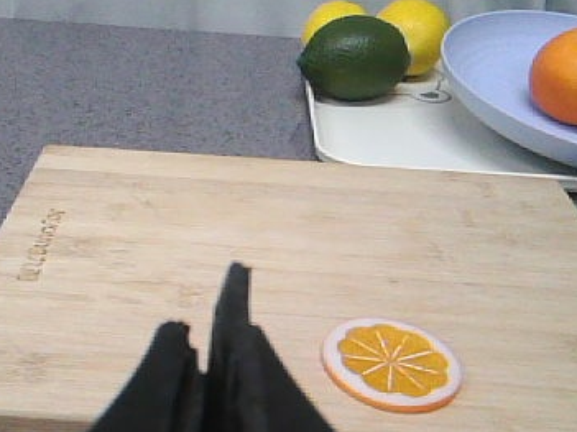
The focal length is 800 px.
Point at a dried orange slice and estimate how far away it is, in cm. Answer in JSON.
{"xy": [383, 362], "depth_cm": 34.4}
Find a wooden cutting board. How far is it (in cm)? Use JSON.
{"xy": [115, 243], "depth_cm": 42.2}
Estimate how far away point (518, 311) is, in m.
0.389
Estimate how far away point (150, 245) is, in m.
0.422
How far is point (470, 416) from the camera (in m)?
0.324
